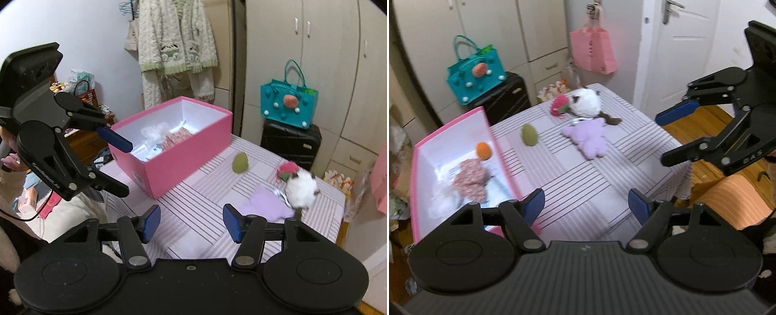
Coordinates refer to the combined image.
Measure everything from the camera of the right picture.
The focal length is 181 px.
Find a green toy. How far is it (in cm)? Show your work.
Position in the image: (529, 134)
Endpoints: (523, 124), (534, 145)
Span in the image = √((534 - 523)² + (145 - 124)²) = 24 px
Physical span ≈ 5.5 cm
Depth = focal length × physical span / span in the image = 181 × 5.5 / 24 = 41.5 cm
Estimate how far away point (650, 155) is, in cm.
38.0
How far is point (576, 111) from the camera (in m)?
0.44
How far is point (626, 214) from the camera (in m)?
0.30
